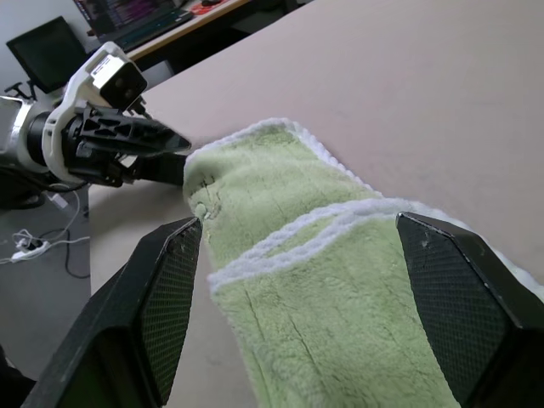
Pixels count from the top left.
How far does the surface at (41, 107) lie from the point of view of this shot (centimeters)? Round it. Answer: around 28 centimeters
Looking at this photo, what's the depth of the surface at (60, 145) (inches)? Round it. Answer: around 10 inches
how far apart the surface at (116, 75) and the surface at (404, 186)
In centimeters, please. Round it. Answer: around 24 centimeters
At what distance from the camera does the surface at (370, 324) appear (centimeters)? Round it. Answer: around 14 centimeters
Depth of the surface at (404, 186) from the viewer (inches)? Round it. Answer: around 8 inches
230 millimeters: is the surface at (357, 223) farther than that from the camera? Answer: no
